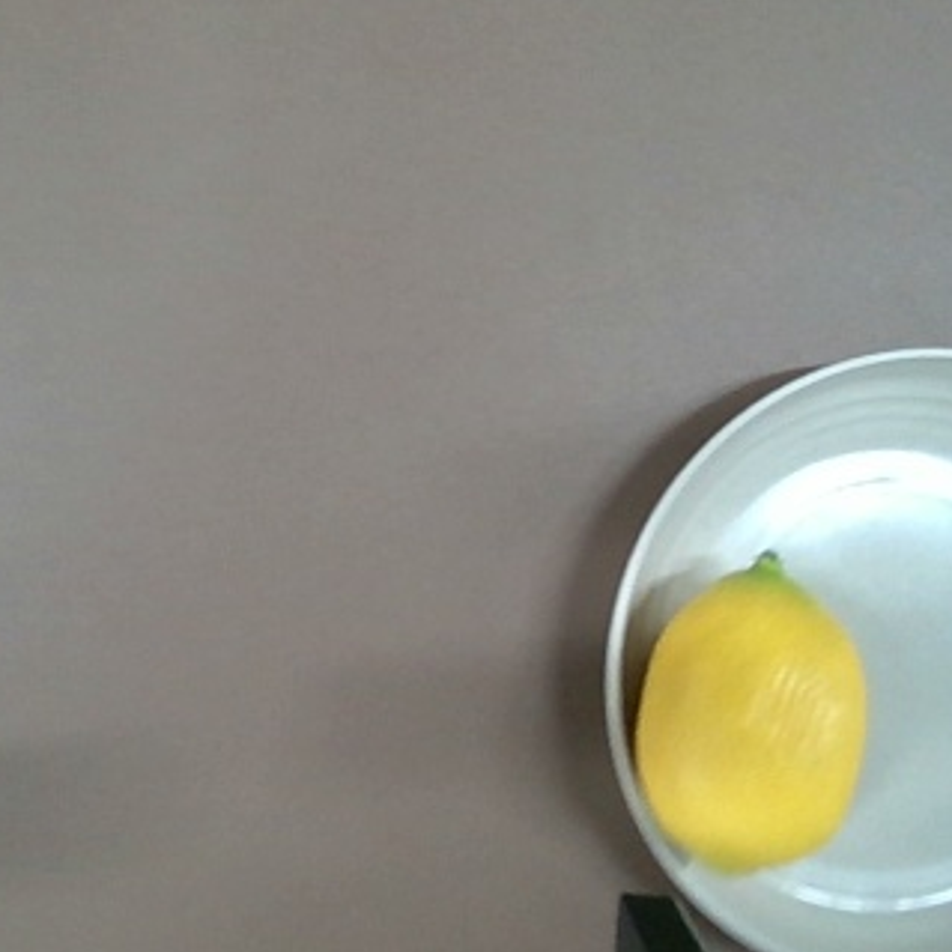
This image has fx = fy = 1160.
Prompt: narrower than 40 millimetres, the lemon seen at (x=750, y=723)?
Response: Nope

